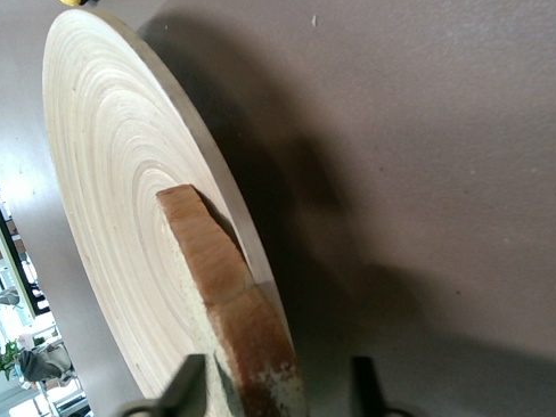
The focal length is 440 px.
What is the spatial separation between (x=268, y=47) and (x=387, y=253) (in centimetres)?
9.4

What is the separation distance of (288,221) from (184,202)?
47 mm

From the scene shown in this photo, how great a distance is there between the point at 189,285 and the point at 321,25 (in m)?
0.10

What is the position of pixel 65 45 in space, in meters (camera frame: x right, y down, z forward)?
(-0.118, -0.091, 0.254)

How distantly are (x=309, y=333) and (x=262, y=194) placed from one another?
7.3 centimetres

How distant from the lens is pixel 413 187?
5.57 inches

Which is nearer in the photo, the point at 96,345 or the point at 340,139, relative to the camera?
the point at 340,139

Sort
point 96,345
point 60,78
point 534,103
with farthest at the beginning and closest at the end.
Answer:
point 96,345
point 60,78
point 534,103

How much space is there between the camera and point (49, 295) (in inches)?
42.01

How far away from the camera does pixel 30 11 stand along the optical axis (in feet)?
1.49

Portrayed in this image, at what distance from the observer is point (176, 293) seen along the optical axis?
308 millimetres

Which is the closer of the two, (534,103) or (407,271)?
(534,103)

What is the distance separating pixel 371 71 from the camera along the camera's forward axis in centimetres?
14.1

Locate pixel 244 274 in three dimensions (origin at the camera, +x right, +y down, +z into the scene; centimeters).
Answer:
(-1.1, 2.1, 14.5)

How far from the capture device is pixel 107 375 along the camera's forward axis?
79.3 cm

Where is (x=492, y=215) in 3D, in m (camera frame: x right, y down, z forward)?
(0.062, 0.002, 0.122)

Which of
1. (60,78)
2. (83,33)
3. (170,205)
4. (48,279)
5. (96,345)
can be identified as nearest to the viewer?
(170,205)

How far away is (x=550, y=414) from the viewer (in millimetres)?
125

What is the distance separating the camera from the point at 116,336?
0.38 meters

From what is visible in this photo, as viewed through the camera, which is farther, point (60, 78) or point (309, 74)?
point (60, 78)

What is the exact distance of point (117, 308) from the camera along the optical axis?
377 mm

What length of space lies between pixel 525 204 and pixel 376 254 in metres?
0.06

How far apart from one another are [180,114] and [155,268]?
196mm
